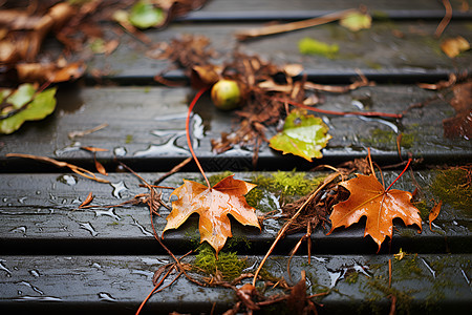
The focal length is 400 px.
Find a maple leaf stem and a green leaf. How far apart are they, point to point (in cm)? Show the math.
Maple leaf stem: pixel (341, 112), depth: about 31.0 cm
Green leaf: pixel (301, 135), depth: about 28.6 cm
Difference across the image: about 4.0 cm
Depth difference = 31.0 - 28.6 = 2.4 cm
Total distance = sqrt(difference across the image^2 + depth difference^2) = sqrt(4.0^2 + 2.4^2) = 4.7 cm
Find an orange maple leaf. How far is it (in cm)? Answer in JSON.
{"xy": [213, 208], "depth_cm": 24.8}
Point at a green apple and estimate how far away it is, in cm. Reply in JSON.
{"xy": [226, 95], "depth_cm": 30.3}
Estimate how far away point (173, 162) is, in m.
0.29
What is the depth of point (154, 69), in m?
0.35
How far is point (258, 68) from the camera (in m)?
0.34
